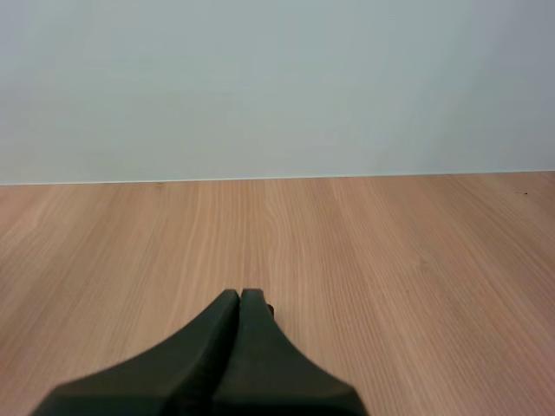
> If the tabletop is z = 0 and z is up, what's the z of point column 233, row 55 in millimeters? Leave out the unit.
150
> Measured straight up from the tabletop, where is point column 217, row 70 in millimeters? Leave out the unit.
135
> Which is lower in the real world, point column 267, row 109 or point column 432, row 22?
point column 267, row 109
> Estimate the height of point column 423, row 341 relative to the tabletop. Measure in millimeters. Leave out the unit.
0
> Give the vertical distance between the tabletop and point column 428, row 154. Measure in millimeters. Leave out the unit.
30
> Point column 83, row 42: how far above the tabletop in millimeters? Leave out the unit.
164
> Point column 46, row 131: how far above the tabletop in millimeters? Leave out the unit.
72
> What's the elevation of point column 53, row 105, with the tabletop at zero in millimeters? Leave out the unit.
102
